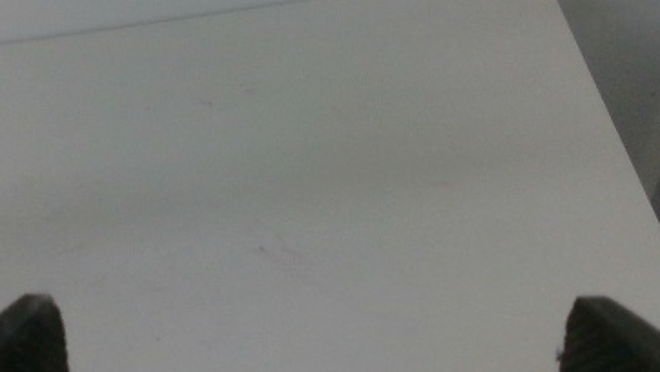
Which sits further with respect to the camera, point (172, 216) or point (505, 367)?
point (172, 216)

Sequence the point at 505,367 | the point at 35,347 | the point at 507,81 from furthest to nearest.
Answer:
the point at 507,81 > the point at 505,367 > the point at 35,347

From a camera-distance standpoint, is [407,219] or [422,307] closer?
[422,307]

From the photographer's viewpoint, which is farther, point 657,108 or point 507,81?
point 657,108

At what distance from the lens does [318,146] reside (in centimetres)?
54.4

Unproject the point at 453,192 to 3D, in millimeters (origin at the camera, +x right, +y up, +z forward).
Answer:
(75, -4, 516)

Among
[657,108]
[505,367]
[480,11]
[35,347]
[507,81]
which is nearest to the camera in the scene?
[35,347]

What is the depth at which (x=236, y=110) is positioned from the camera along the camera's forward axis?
56.9 cm

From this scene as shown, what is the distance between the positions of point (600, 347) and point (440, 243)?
15.20 inches

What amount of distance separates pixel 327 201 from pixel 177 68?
0.17 metres

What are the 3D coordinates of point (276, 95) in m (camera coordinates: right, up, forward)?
(-0.038, 0.063, 0.575)

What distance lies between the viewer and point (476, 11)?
0.61m

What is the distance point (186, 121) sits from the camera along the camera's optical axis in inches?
22.28

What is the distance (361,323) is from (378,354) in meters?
0.02

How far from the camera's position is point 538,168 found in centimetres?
52.2

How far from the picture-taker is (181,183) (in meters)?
0.53

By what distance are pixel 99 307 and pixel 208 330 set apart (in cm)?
6.9

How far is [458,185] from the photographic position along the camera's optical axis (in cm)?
51.8

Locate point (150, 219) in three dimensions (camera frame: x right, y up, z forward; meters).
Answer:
(-0.114, -0.022, 0.518)

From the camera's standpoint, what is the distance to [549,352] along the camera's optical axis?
0.45 m

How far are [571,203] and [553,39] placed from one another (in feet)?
0.47

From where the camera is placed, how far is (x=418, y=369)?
1.473 feet

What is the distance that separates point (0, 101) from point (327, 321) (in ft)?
1.00
